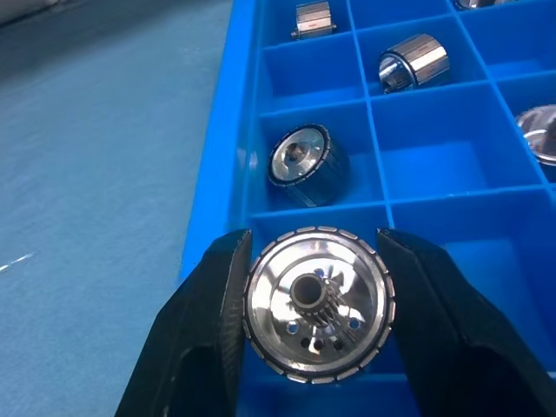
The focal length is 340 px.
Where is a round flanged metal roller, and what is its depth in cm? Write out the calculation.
Location: (319, 304)
Edge pixels: (317, 383), (322, 227)
Apparent size = sqrt((322 - 317)^2 + (383 - 227)^2) = 156 px
True size: about 3.9 cm
Distance from the camera = focal length * true size / apparent size = 340 * 3.9 / 156 = 8.5 cm
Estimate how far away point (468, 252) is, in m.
0.14
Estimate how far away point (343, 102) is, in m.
0.15
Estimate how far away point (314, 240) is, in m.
0.09
